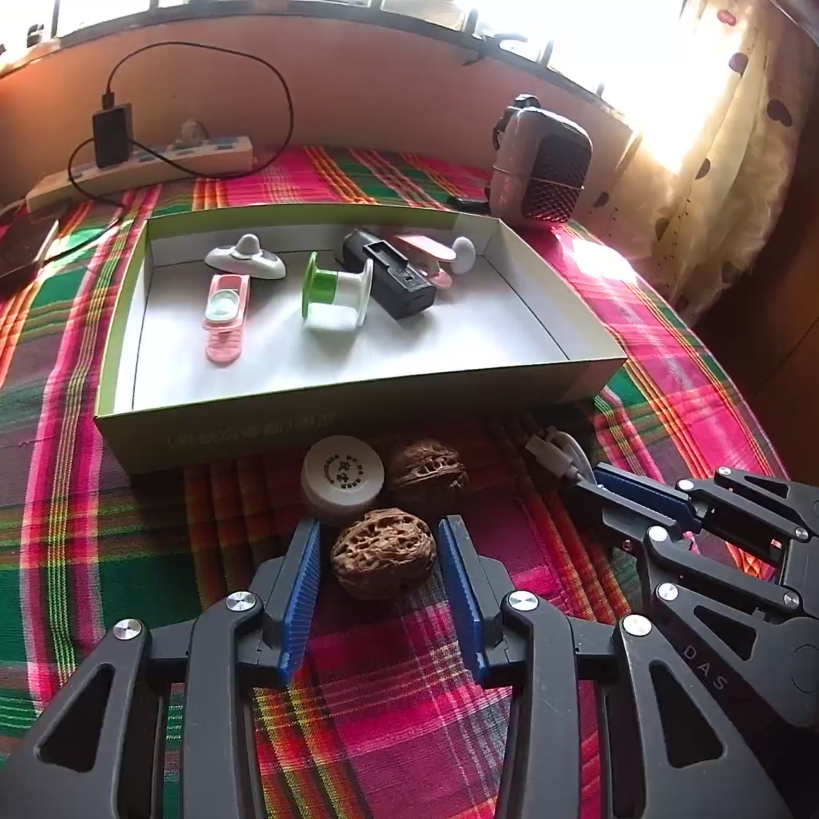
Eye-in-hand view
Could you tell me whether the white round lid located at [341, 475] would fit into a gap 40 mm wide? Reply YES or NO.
YES.

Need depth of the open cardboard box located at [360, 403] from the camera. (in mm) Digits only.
132

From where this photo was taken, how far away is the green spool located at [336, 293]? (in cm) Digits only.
17.4

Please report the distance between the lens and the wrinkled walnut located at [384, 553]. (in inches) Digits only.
4.1

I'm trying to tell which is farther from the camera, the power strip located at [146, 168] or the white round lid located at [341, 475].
power strip

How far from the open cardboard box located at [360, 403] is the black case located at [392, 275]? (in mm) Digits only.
96

